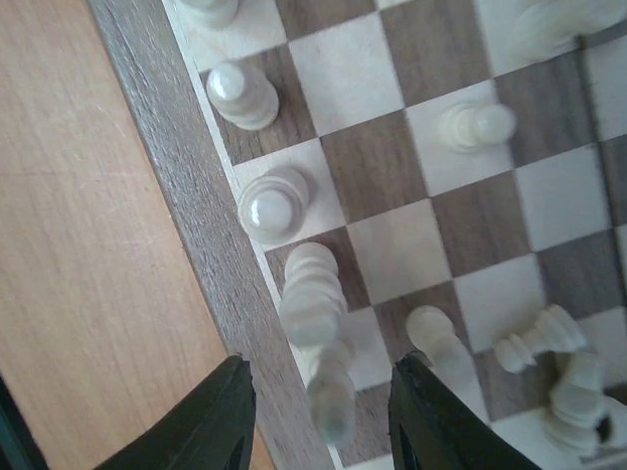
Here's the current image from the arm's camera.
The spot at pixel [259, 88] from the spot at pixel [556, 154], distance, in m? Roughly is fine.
Approximately 0.10m
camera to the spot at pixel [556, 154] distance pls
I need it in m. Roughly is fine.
Approximately 0.13m
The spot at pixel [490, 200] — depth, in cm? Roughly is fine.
Approximately 13cm
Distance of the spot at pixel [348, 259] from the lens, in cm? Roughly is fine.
Approximately 14cm
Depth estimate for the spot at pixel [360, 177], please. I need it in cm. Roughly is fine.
Approximately 13cm
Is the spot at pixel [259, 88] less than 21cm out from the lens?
Yes
